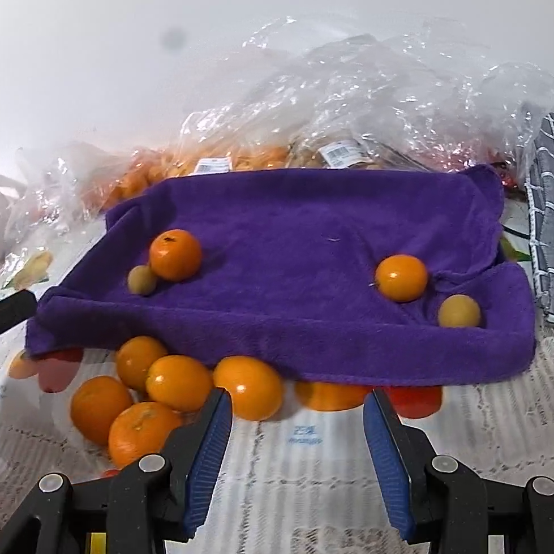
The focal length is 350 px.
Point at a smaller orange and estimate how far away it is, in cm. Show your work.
Location: (175, 253)
Edge pixels: (175, 229), (175, 282)
Size in the image = 282 − 229 = 53 px
Physical size ≈ 4.1 cm
Depth = focal length × physical size ÷ size in the image = 350 × 4.1 ÷ 53 = 27.1 cm
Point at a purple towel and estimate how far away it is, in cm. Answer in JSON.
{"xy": [295, 243], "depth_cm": 28.6}
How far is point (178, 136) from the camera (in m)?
0.42
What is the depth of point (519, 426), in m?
0.15
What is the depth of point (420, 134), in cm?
33.6
